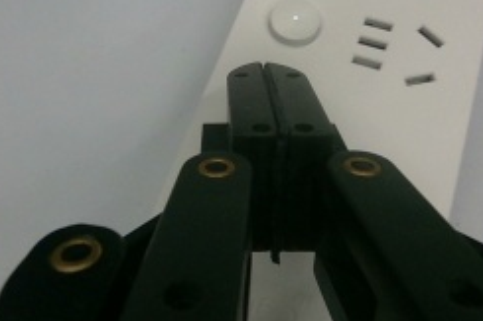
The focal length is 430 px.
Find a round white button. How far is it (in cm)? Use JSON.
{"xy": [292, 20], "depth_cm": 12.5}
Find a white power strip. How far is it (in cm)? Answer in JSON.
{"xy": [395, 83], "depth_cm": 11.7}
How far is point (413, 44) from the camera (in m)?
0.121
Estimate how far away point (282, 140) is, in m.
0.081
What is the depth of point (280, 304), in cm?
8.9
